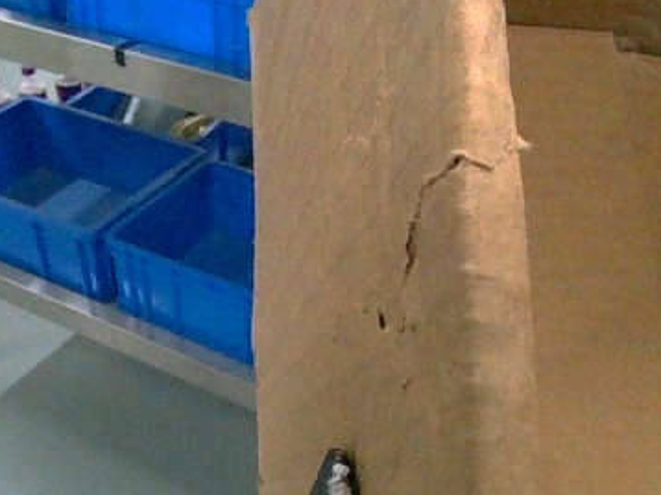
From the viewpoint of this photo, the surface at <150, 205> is 132.1 centimetres away.
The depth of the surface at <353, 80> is 10.0 centimetres.
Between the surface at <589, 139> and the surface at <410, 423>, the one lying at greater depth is the surface at <589, 139>.
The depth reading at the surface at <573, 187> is 29.7 centimetres.
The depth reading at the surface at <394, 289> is 7.7 centimetres.
